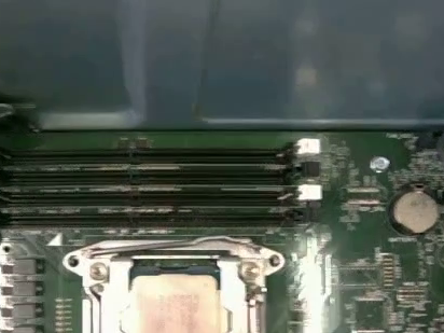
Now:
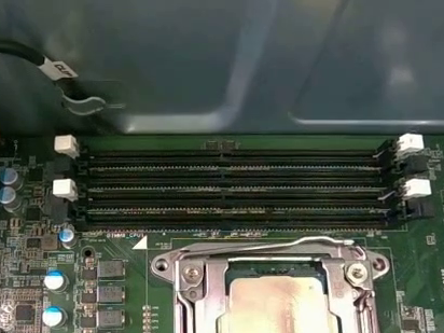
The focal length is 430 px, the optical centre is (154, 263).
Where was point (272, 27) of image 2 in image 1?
[148, 54]
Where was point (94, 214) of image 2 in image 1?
[10, 214]
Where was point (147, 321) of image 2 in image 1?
[60, 312]
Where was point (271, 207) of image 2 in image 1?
[177, 206]
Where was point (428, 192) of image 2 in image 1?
[318, 197]
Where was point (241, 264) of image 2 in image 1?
[146, 261]
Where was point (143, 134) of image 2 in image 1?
[59, 130]
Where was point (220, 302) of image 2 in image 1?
[123, 297]
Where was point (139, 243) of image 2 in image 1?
[54, 239]
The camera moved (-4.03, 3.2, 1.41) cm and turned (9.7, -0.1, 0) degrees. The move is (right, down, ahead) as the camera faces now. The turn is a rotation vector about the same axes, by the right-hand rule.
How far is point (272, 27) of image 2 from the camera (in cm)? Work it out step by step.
In image 1: (148, 54)
Lens distortion: small
Corrected for the turn = (148, 54) rotated by (-9.7, 0.1, 0) degrees = (149, 138)
Shift in x = 149 - 272 = -123 px
Pixels from centre = 149 - 154 = -5 px
Depth = (focal length * move right - pixels from centre * move ahead) / shift = (430 * (-4.03) - (-5) * 1.41) / (-123) = (-1732.9 - (-7.05)) / (-123) = -1725.85 / (-123) = 14.0 cm
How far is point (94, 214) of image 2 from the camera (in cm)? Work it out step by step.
In image 1: (10, 214)
Lens distortion: small
Corrected for the turn = (10, 214) rotated by (-9.7, 0.1, 0) degrees = (12, 287)
Shift in x = 12 - 94 = -82 px
Pixels from centre = 12 - 154 = -142 px
Depth = (focal length * move right - pixels from centre * move ahead) / shift = (430 * (-4.03) - (-142) * 1.41) / (-82) = (-1732.9 - (-200.22)) / (-82) = -1532.68 / (-82) = 18.7 cm
